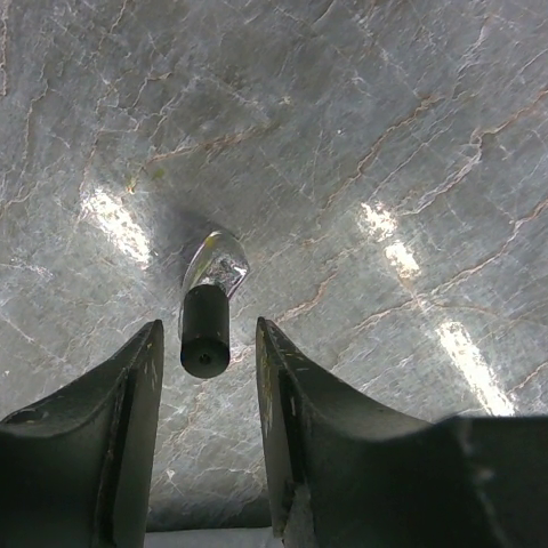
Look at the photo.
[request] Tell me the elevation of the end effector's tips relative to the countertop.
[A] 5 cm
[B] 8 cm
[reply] [A] 5 cm
